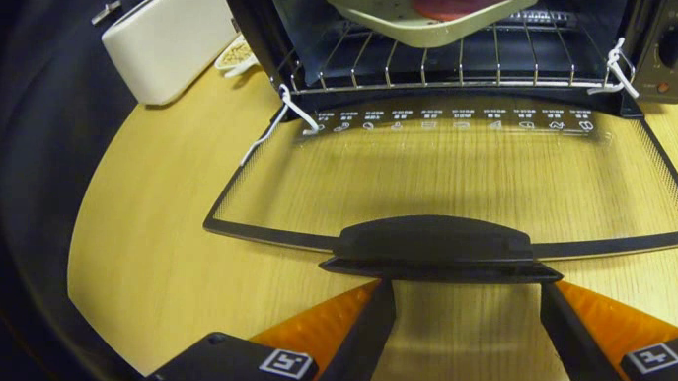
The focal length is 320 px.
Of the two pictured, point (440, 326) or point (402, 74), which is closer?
point (440, 326)

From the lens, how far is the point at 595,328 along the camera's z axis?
76 millimetres

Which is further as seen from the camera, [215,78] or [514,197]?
[215,78]

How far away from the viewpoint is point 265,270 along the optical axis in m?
0.22

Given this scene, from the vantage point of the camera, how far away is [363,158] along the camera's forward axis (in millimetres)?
238

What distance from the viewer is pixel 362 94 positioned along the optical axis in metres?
0.25

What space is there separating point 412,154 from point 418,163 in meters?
0.01

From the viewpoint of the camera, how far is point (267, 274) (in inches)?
8.53

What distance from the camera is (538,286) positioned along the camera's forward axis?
14.4cm

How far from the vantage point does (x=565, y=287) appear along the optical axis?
0.367ft

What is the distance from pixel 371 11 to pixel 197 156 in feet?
0.80

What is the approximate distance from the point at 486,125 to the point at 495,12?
97 millimetres

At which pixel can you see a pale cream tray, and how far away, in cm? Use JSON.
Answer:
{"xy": [439, 0], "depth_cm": 17.4}

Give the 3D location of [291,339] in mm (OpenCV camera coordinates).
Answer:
(-23, 61, 107)

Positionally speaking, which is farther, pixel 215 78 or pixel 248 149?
pixel 215 78

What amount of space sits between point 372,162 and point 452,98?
0.301ft

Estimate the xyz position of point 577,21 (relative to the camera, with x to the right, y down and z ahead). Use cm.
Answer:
(18.3, -16.2, 17.5)

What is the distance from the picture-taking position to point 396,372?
151mm

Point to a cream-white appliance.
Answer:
[168, 35]

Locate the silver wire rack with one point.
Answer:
[435,59]
